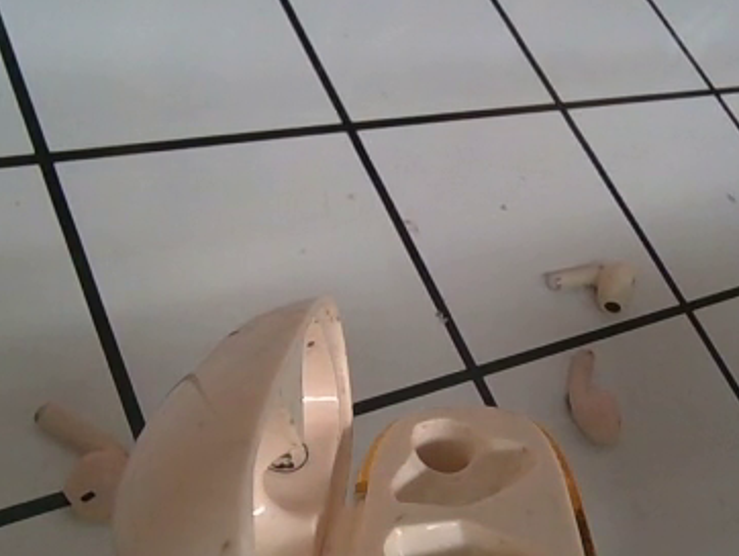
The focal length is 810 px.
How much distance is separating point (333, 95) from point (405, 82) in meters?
0.032

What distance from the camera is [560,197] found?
1.004ft

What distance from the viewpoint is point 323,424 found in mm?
93

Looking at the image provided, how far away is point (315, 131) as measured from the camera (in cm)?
28.5

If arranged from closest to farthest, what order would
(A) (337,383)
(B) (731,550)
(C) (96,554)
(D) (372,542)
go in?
(D) (372,542) < (A) (337,383) < (C) (96,554) < (B) (731,550)

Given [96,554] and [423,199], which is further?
[423,199]

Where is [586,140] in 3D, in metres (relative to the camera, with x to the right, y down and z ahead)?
(0.090, -0.057, 0.331)

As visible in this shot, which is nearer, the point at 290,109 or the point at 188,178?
the point at 188,178

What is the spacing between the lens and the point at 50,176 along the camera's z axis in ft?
0.795

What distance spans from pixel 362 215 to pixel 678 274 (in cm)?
12.8

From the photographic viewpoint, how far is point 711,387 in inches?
10.91

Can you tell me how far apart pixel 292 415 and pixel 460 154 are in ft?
0.763

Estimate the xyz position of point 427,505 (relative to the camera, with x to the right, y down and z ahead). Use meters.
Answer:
(0.006, 0.022, 0.078)

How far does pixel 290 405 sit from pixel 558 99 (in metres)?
0.288

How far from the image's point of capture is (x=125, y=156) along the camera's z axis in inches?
10.02

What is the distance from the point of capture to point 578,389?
0.255 metres

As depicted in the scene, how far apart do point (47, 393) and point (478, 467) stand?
0.150 m

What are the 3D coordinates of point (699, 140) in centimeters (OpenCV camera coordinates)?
(14.9, -6.2, 35.7)

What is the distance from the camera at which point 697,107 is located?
0.370 metres

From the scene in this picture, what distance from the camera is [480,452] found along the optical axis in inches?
3.57

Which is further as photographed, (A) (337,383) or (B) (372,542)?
(A) (337,383)

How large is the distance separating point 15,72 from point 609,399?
21.0 cm

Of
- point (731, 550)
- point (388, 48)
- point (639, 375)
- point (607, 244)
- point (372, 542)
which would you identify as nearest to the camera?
point (372, 542)
